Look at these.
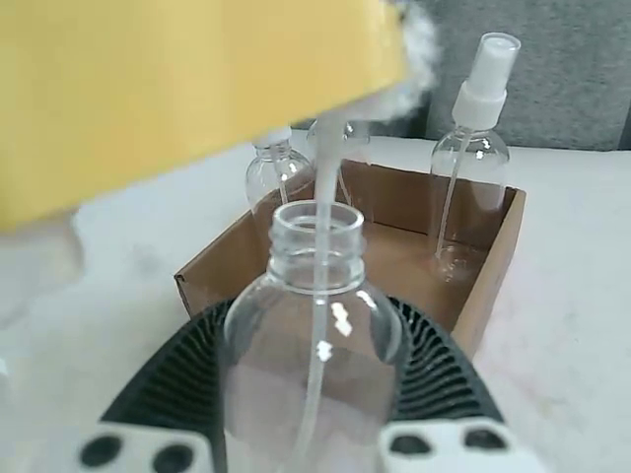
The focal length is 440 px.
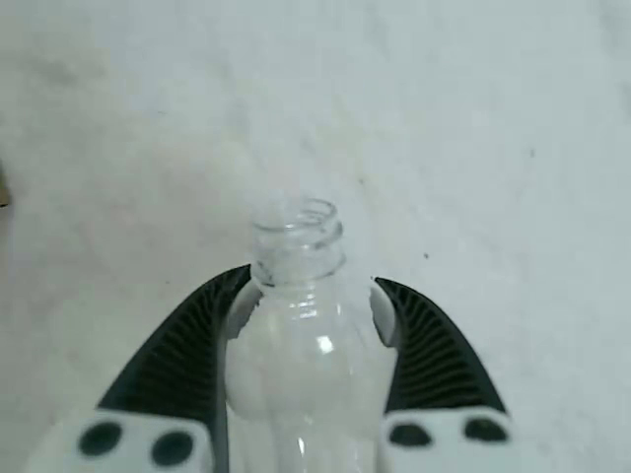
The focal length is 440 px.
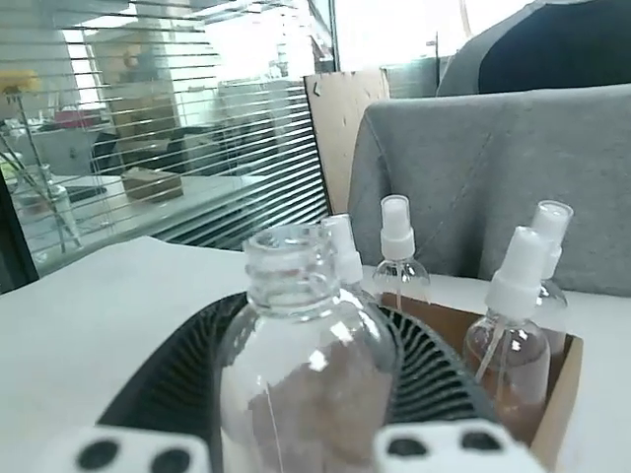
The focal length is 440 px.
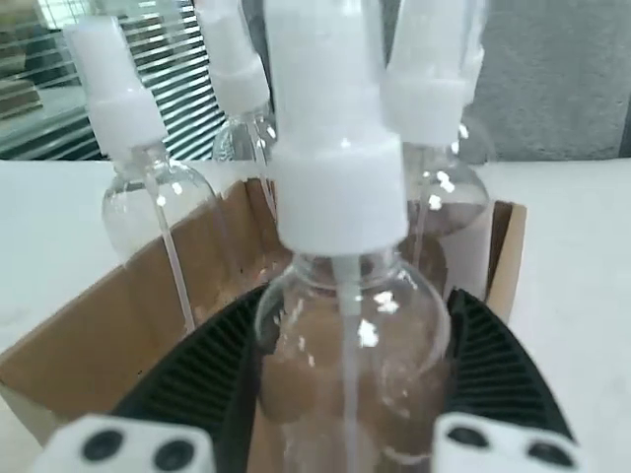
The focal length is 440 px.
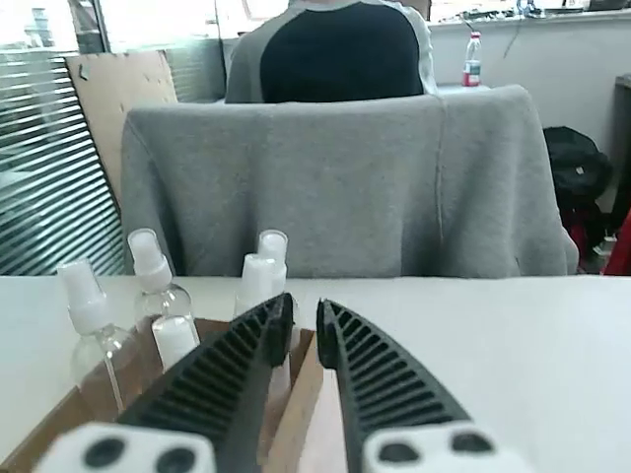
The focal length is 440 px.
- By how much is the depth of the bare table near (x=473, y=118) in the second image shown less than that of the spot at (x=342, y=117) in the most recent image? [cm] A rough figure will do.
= 27
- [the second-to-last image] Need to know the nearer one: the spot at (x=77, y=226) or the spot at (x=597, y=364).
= spot at (x=597, y=364)
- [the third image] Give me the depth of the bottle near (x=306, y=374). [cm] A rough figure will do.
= 9
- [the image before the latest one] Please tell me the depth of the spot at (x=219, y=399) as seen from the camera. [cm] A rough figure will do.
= 9
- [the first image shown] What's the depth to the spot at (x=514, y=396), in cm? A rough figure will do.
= 23
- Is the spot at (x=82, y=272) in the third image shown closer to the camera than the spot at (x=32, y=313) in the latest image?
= no
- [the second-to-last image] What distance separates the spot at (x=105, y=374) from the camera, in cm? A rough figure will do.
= 19
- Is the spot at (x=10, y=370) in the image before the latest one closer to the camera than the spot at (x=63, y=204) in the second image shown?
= yes
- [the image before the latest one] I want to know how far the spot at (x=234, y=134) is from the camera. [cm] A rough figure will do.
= 20
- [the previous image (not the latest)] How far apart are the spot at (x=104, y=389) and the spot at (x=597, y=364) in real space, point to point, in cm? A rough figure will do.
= 21
